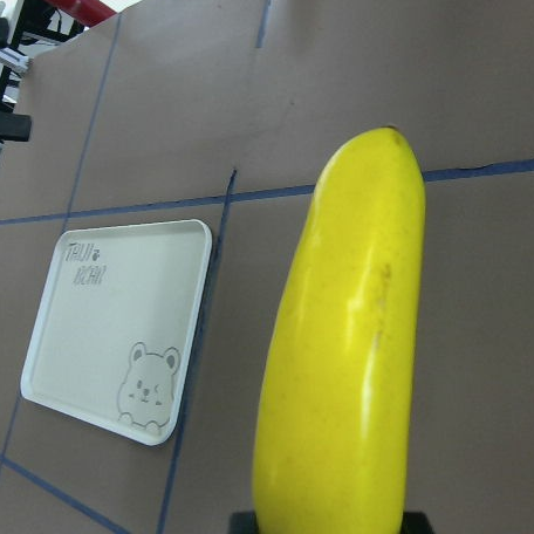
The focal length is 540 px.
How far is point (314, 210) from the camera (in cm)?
16.0
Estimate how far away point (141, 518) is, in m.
0.60
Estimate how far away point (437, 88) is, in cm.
50.0
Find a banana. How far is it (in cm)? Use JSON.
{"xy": [330, 445], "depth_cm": 12.2}
